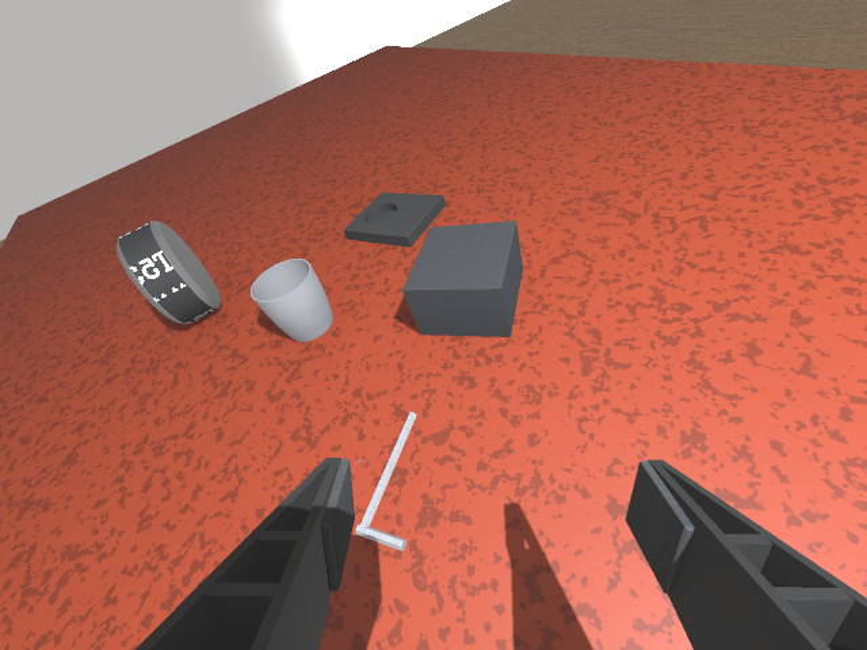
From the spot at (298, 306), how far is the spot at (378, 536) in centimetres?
16
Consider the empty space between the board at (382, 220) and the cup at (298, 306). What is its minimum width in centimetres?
8
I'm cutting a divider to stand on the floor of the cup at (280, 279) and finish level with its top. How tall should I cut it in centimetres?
4
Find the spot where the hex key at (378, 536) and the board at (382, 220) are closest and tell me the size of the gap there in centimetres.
17
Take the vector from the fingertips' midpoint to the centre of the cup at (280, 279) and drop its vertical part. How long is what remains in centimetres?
23
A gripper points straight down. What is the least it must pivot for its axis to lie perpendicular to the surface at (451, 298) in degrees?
90
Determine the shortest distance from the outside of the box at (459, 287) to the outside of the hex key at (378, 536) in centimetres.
6
